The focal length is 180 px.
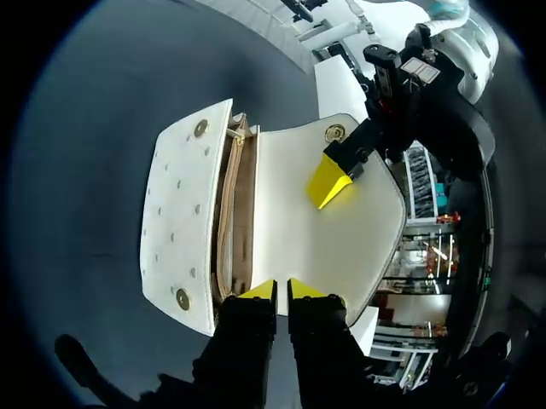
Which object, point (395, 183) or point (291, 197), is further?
point (291, 197)

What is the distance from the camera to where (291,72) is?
18.59 inches

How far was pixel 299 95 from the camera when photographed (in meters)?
0.488

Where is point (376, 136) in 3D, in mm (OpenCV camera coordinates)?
(70, -57, 115)

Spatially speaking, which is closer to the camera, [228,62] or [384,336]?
[228,62]

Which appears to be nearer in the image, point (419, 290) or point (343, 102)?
point (343, 102)

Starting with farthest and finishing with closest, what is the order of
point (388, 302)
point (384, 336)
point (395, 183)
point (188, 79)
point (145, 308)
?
point (388, 302) > point (384, 336) > point (188, 79) > point (145, 308) > point (395, 183)

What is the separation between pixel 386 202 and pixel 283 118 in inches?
15.20

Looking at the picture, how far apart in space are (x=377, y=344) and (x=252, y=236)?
119.57 inches

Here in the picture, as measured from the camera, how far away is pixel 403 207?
0.375 feet

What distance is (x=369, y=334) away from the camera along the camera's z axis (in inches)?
20.14

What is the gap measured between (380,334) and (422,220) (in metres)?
1.797

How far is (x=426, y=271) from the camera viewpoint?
2.298 m

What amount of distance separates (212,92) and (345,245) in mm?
333

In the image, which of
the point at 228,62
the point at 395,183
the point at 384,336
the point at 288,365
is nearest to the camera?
the point at 395,183

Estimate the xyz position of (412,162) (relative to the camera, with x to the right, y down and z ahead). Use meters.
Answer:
(1.910, -0.734, 2.102)

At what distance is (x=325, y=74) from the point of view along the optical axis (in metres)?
0.581

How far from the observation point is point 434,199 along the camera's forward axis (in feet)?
5.867

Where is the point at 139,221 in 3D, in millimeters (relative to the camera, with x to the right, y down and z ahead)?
(-185, 13, 177)

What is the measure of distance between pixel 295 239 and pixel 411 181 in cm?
270.7

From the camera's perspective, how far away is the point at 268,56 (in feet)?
1.269

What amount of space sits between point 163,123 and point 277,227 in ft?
0.749

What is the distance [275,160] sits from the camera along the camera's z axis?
0.582ft
